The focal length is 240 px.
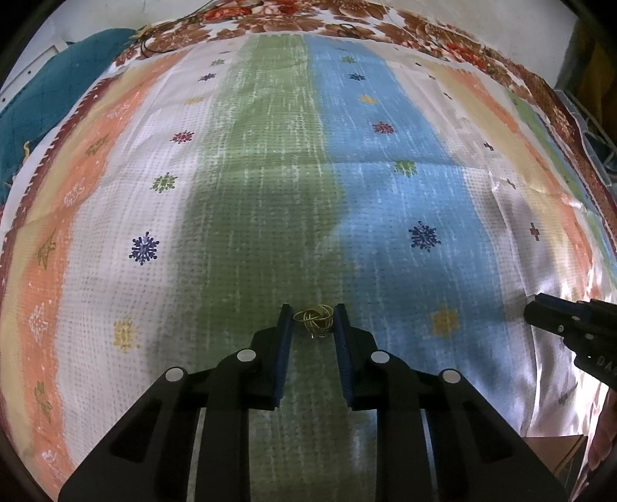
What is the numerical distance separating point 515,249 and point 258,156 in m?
0.22

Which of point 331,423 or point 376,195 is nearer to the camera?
point 331,423

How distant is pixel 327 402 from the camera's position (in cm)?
10.0

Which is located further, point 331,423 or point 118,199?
point 118,199

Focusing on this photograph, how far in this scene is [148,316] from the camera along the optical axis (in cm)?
10.6

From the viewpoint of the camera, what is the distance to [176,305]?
112 mm

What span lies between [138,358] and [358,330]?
11.7 cm

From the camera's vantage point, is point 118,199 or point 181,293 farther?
point 118,199

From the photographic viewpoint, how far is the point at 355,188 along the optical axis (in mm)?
156

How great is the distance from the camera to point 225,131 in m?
0.17

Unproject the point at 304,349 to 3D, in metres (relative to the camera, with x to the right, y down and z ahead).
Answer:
(-0.004, 0.047, 0.112)

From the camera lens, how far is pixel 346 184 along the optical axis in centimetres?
15.7

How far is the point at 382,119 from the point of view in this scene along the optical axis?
0.640 ft

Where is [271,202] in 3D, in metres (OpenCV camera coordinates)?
(-0.026, -0.033, 0.147)

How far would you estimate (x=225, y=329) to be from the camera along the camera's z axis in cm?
11.1

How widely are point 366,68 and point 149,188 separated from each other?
30.7cm
